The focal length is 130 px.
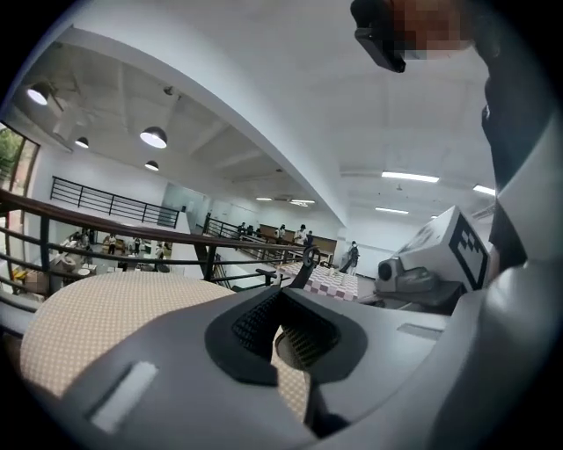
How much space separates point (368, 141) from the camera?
8.479ft

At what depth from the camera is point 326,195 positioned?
327.2cm

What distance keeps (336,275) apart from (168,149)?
761.0 cm

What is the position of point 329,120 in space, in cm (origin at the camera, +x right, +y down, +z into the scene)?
(108.7, -229.7, 242.2)

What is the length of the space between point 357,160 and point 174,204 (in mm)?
8283

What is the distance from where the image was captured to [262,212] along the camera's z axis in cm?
787.3

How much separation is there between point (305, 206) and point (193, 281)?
6.636m

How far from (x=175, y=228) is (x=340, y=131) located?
755.9cm

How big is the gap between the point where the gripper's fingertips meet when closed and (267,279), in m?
1.423

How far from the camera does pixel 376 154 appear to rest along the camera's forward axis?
2874 mm

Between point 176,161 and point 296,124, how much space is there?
613.5 cm

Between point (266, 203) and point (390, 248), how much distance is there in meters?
6.874

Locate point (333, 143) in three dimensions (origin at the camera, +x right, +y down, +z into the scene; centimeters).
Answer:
(141.9, -214.1, 309.2)

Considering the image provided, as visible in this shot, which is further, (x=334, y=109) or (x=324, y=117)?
(x=324, y=117)

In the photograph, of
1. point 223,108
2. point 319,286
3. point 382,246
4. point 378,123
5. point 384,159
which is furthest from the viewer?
point 382,246

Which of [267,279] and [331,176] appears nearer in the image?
[267,279]

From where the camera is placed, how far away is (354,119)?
6.963 feet

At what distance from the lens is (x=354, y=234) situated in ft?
19.550

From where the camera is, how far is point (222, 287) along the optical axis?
0.779 meters

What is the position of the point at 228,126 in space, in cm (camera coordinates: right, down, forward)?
(-155.0, -290.4, 326.9)

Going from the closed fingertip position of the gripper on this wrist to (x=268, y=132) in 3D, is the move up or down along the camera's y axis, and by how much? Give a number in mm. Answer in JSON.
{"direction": "up", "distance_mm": 1147}

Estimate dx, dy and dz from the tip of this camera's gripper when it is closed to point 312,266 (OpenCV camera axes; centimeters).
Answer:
(23.1, 26.8, 83.7)

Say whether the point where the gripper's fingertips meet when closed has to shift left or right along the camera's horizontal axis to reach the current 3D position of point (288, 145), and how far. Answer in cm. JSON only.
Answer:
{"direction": "right", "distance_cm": 11.3}

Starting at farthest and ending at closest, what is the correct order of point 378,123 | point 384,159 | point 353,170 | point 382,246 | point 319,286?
1. point 382,246
2. point 353,170
3. point 384,159
4. point 378,123
5. point 319,286

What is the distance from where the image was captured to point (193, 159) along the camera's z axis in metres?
5.550

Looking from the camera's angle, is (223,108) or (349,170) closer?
(223,108)

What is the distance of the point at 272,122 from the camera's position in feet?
4.661
